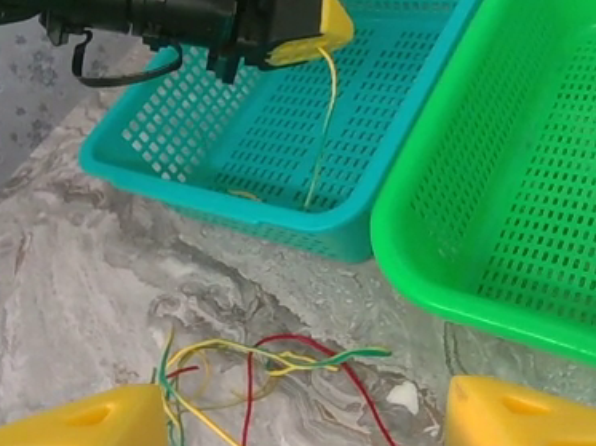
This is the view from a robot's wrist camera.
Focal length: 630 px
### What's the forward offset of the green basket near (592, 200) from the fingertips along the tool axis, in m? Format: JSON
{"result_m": 0.313}

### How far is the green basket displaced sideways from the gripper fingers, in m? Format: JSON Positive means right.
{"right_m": 0.205}

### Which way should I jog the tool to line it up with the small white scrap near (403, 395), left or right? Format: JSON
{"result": "right"}

